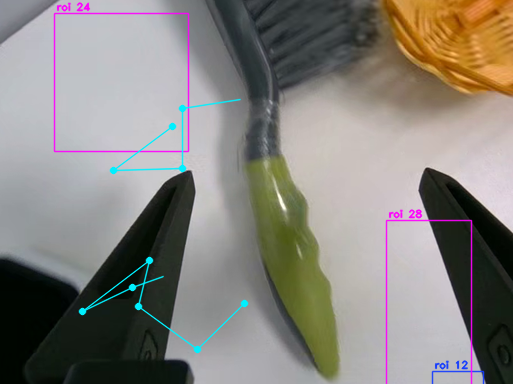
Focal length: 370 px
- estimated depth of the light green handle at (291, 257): 0.175 meters
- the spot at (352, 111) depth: 0.206 meters
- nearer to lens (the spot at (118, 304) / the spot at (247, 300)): the spot at (118, 304)
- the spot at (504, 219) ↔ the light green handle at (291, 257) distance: 0.125 meters
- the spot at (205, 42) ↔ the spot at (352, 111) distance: 0.094 meters
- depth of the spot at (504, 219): 0.194 meters
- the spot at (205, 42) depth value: 0.215 meters
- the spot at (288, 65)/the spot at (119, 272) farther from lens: the spot at (288, 65)
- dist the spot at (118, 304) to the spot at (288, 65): 0.149 meters
